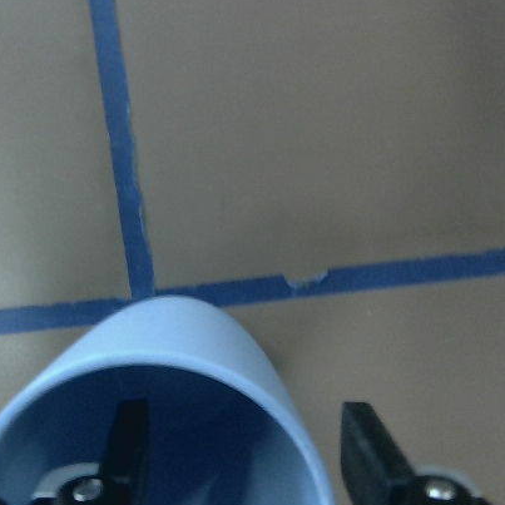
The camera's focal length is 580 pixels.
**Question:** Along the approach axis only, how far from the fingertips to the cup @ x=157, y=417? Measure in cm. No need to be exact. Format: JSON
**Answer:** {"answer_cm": 6}

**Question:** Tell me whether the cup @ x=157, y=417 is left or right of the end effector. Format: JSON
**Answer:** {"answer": "left"}

